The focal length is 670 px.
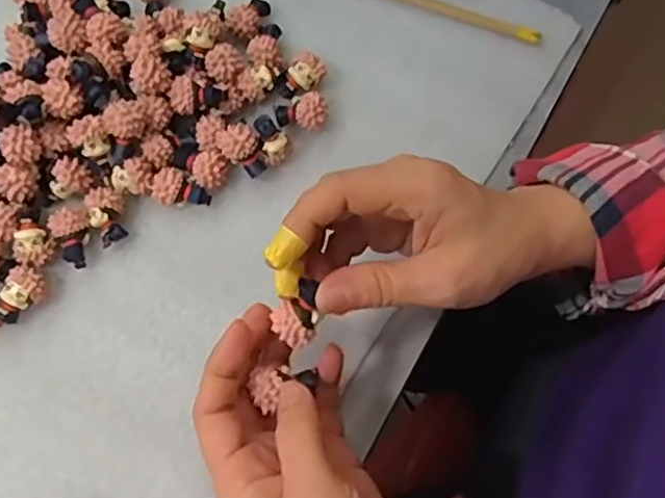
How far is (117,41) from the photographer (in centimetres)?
36.3

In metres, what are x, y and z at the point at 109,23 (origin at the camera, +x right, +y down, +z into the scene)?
(-0.121, -0.122, 0.358)

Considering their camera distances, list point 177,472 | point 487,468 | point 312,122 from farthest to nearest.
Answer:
point 487,468 → point 312,122 → point 177,472

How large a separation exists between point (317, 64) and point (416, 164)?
0.133m

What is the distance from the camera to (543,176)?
32.5 centimetres

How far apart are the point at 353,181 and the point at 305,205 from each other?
0.021 metres

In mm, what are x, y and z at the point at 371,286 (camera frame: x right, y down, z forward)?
(16, 15, 276)

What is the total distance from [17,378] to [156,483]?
91 millimetres

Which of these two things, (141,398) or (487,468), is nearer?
(141,398)

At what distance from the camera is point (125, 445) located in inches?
13.33

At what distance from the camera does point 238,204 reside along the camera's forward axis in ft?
1.230

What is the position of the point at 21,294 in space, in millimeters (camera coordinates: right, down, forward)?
(-157, 23, 339)

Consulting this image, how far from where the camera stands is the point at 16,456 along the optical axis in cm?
33.5

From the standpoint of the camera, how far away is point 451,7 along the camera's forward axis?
40.6 centimetres

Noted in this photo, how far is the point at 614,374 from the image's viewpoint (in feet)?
1.019

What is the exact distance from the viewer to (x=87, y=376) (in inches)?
13.65

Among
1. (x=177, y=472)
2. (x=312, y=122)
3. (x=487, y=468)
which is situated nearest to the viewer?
(x=177, y=472)

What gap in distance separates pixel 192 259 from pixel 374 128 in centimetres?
13.0

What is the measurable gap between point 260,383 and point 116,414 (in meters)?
0.095

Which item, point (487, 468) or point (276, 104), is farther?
point (487, 468)

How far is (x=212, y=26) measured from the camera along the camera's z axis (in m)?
0.366

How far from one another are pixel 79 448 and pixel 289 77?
0.227m
